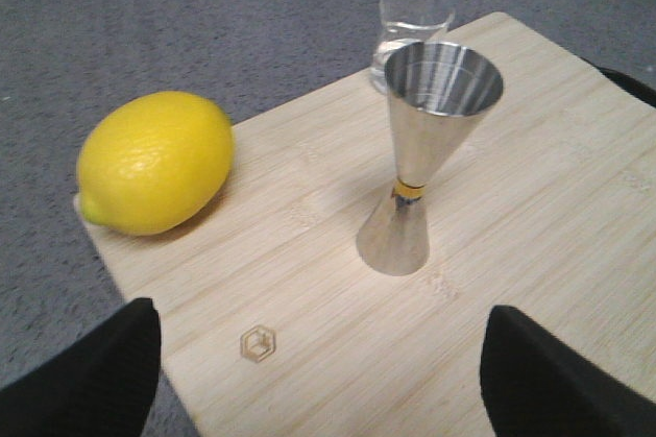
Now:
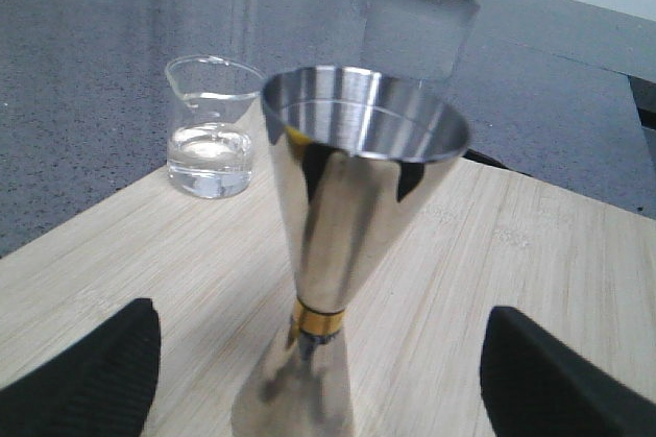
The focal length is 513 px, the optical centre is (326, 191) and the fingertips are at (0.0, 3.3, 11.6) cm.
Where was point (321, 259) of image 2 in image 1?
[405, 156]
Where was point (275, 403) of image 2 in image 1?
[379, 230]
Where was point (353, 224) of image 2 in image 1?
[419, 143]
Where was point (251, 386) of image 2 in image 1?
[371, 219]
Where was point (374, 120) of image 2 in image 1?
[458, 75]
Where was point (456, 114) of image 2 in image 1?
[500, 78]
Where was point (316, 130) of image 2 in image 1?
[420, 81]
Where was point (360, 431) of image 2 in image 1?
[428, 264]
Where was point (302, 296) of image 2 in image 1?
[399, 174]
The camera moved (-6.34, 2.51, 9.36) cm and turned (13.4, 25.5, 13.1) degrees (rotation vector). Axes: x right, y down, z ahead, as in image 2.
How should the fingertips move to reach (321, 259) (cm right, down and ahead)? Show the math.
In image 1: (405, 156)
Lens distortion: small
With the camera's turn undone = (405, 156) rotated by (-13.4, -25.5, -13.1) degrees = (176, 288)
Disparity in x = 176 - 321 = -145 px
Pixels from centre = 176 - 326 = -150 px
Depth = (focal length * move right - pixels from centre * move ahead) / disparity = (513 * (-6.34) - (-150) * 9.36) / (-145) = (-3252.42 - (-1404)) / (-145) = -1848.42 / (-145) = 12.7 cm
Right of the camera = (x - centre x) * depth / focal length = (321 - 326) * 12.7 / 513 = -0.1 cm
Down from the camera = (y - centre y) * depth / focal length = (259 - 191) * 12.7 / 513 = 1.7 cm
From the fingertips = (right, down, depth) - fingertips = (-0.1, 1.7, 12.7) - (0.0, 3.3, 11.6) = (-0.1, -1.6, 1.1) cm
Between the fingers? no
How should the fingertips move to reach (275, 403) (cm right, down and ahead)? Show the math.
In image 1: (379, 230)
Lens distortion: small
With the camera's turn undone = (379, 230) rotated by (-13.4, -25.5, -13.1) degrees = (165, 375)
Disparity in x = 165 - 275 = -110 px
Pixels from centre = 165 - 326 = -161 px
Depth = (focal length * move right - pixels from centre * move ahead) / disparity = (513 * (-6.34) - (-161) * 9.36) / (-110) = (-3252.42 - (-1506.96)) / (-110) = -1745.46 / (-110) = 15.9 cm
Right of the camera = (x - centre x) * depth / focal length = (275 - 326) * 15.9 / 513 = -1.6 cm
Down from the camera = (y - centre y) * depth / focal length = (403 - 191) * 15.9 / 513 = 6.6 cm
From the fingertips = (right, down, depth) - fingertips = (-1.6, 6.6, 15.9) - (0.0, 3.3, 11.6) = (-1.6, 3.3, 4.3) cm
Between the fingers? no
